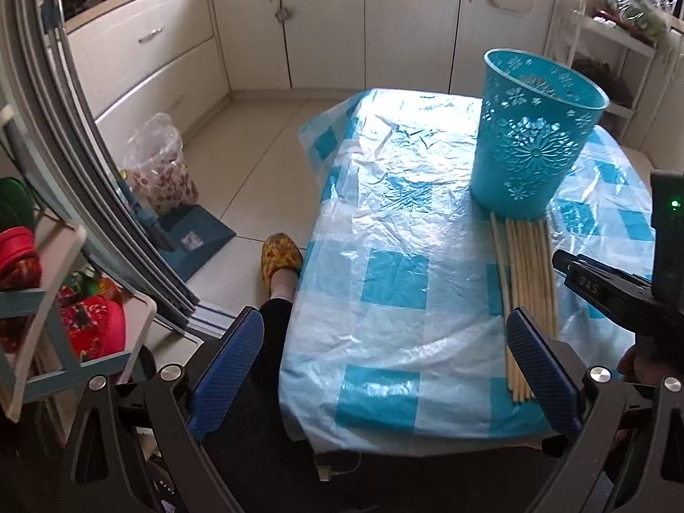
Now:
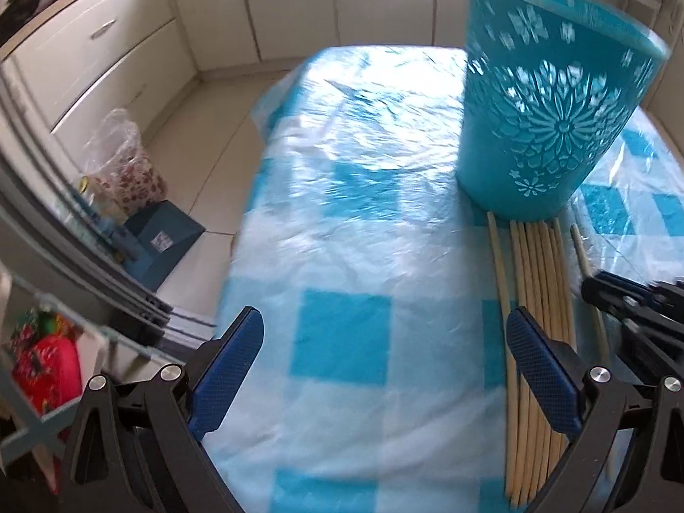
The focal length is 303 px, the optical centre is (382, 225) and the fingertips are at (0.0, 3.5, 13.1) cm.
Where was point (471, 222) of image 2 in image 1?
[479, 218]
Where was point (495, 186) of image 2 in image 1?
[495, 192]
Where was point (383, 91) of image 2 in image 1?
[418, 127]
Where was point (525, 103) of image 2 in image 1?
[514, 139]
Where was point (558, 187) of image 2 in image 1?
[536, 194]
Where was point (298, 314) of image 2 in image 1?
[366, 264]
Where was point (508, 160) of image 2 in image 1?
[503, 175]
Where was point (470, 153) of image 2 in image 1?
[479, 172]
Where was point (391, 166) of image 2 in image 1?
[425, 180]
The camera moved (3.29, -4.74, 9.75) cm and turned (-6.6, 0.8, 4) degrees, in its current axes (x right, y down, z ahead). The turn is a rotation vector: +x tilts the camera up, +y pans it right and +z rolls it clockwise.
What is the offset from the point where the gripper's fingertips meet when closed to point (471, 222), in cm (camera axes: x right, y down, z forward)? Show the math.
Match in image 1: (479, 218)
Lens distortion: small
Corrected for the turn = (479, 218) rotated by (6.6, -0.8, -4) degrees = (473, 176)
Parallax in y = 176 − 222 = -46 px
Pixels from centre = 176 − 225 = -49 px
Depth = (focal length × move down − pixels from centre × move ahead) / parallax = (303 × (-4.74) − (-49) × 9.75) / (-46) = (-1436.22 − (-477.75)) / (-46) = -958.47 / (-46) = 20.8 cm
Right of the camera ≈ 6.4 cm
Down from the camera ≈ -0.2 cm
From the fingertips = (right, down, depth) − fingertips = (6.4, -0.2, 20.8) − (0.0, 3.5, 13.1) = (6.4, -3.7, 7.7) cm
Would the fingertips close on that exact spot? no
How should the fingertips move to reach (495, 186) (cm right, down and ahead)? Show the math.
Match in image 1: (495, 192)
Lens distortion: small
Corrected for the turn = (495, 192) rotated by (6.6, -0.8, -4) degrees = (489, 149)
Parallax in y = 149 − 186 = -37 px
Pixels from centre = 149 − 225 = -76 px
Depth = (focal length × move down − pixels from centre × move ahead) / parallax = (303 × (-4.74) − (-76) × 9.75) / (-37) = (-1436.22 − (-741)) / (-37) = -695.22 / (-37) = 18.8 cm
Right of the camera ≈ 7.5 cm
Down from the camera ≈ -2.6 cm
From the fingertips = (right, down, depth) − fingertips = (7.5, -2.6, 18.8) − (0.0, 3.5, 13.1) = (7.5, -6.1, 5.7) cm
Would the fingertips close on that exact spot? no
